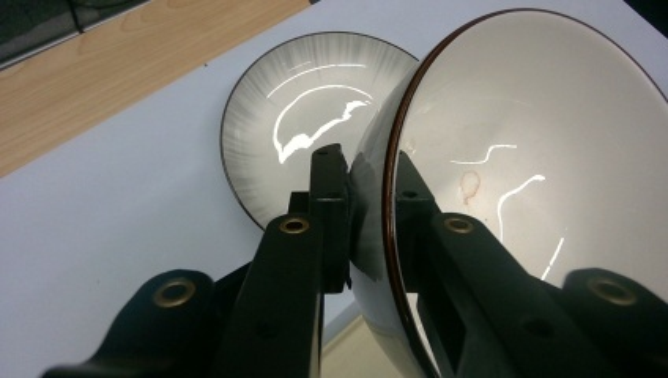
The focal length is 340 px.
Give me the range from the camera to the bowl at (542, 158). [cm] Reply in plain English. The depth is 12.2 cm.
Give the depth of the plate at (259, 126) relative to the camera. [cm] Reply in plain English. Roughly 26.4 cm from the viewpoint.
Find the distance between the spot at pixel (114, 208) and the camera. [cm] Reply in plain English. The camera is 24.6 cm from the spot at pixel (114, 208).
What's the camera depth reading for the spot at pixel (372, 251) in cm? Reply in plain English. Its depth is about 8.0 cm.
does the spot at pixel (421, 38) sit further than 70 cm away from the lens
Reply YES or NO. NO
